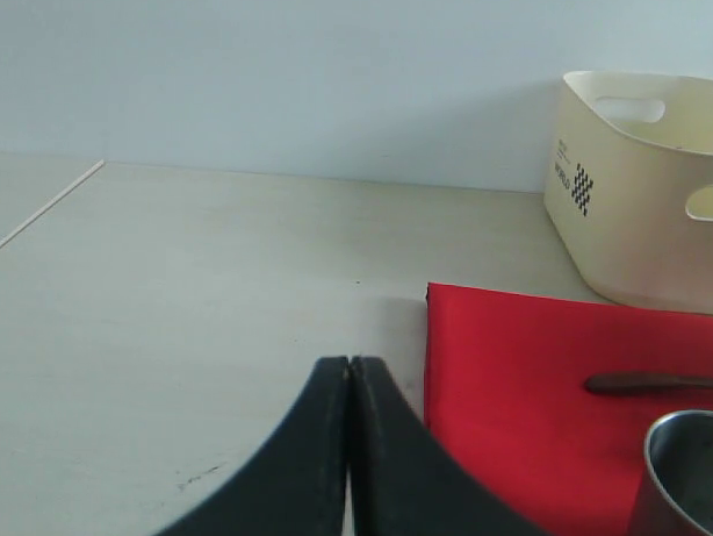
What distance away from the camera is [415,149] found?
692 millimetres

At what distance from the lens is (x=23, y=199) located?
2.110 feet

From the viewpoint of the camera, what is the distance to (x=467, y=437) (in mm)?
352

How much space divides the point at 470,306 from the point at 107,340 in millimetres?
282

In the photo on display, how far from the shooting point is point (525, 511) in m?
0.31

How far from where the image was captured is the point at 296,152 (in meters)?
0.71

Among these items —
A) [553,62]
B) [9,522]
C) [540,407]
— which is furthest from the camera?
[553,62]

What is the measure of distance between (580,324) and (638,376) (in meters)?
0.06

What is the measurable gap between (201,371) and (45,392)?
0.333 ft

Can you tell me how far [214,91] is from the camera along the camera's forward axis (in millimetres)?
670

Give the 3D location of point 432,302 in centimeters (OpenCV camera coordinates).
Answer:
(6.2, 2.8, 46.6)

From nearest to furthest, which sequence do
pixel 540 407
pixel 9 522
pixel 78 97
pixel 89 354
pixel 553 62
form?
pixel 9 522, pixel 540 407, pixel 89 354, pixel 553 62, pixel 78 97

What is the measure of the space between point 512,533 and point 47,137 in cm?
80.2

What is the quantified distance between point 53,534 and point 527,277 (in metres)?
0.41

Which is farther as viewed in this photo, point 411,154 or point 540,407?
point 411,154

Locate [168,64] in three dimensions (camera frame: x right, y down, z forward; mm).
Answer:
(-218, -236, 657)

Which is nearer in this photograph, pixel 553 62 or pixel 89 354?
pixel 89 354

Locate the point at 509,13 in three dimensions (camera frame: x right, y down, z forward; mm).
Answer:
(161, -269, 601)

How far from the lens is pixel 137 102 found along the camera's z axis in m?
0.69

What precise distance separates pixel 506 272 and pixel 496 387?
0.590ft

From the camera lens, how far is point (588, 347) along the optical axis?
0.43 metres

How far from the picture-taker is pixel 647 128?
0.66 meters

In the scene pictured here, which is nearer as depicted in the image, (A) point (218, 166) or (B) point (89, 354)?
(B) point (89, 354)
